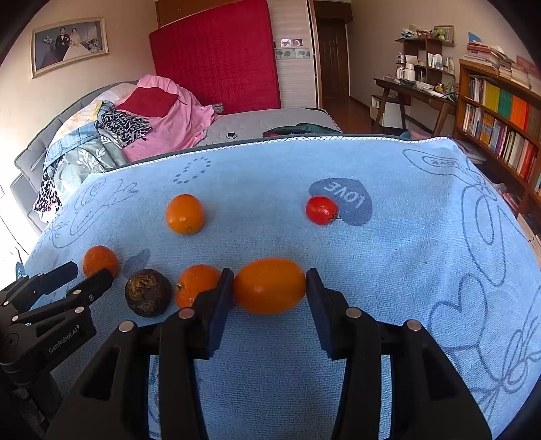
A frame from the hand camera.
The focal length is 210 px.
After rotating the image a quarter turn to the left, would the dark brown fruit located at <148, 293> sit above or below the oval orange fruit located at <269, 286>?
below

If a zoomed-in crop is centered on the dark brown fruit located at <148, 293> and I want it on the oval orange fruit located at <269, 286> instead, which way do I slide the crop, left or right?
right

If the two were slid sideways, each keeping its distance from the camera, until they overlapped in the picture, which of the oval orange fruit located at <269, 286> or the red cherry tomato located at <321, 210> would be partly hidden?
the red cherry tomato

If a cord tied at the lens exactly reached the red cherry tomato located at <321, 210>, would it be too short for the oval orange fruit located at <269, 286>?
no

